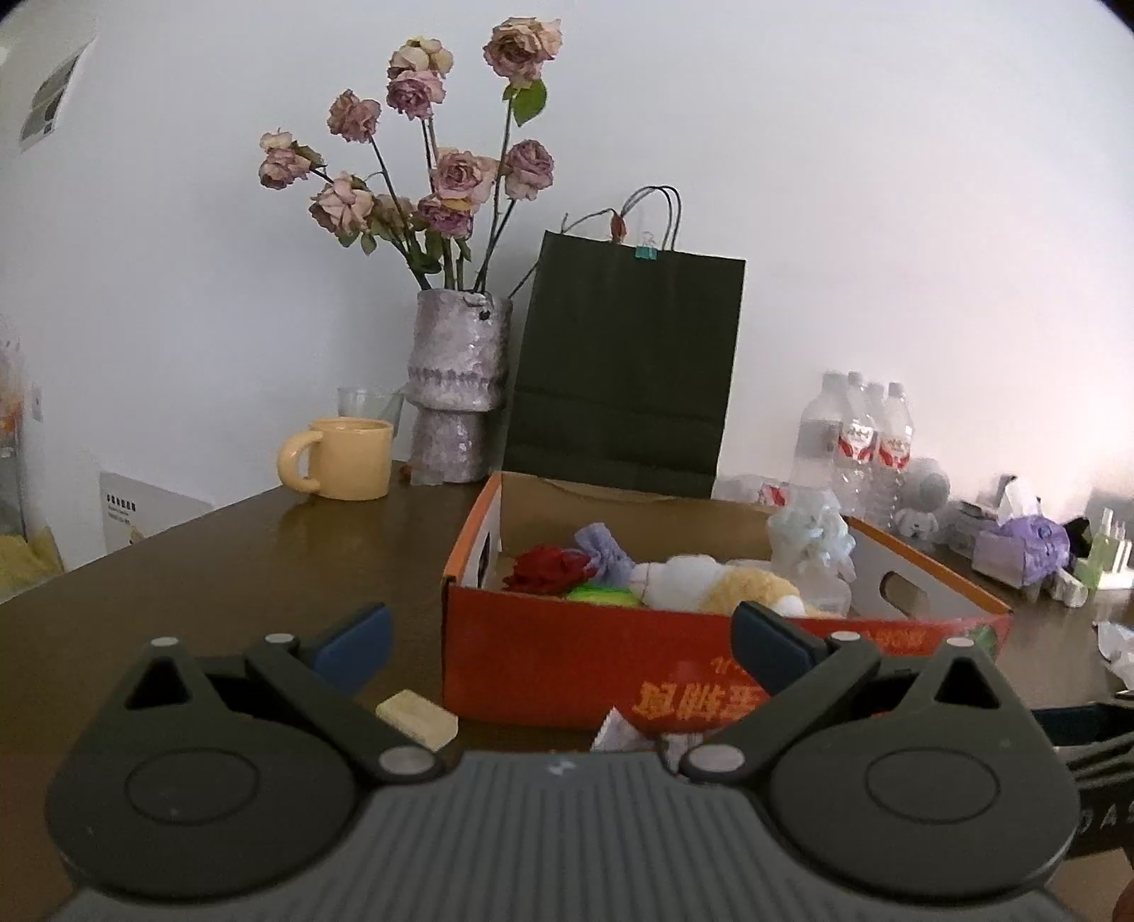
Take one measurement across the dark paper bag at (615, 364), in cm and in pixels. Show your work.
True size ≈ 25.0 cm
Edge pixels: (521, 350), (730, 381)
Apparent size = √((730 − 521)² + (381 − 350)²) = 211 px
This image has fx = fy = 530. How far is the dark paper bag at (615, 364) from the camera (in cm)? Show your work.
Distance = focal length × true size / apparent size = 530 × 25.0 / 211 = 62.8 cm
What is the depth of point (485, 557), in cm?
33.2
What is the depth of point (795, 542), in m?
0.339
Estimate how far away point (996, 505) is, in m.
0.682
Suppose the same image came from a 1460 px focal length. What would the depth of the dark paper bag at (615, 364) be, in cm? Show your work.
Distance = focal length × true size / apparent size = 1460 × 25.0 / 211 = 173.0 cm
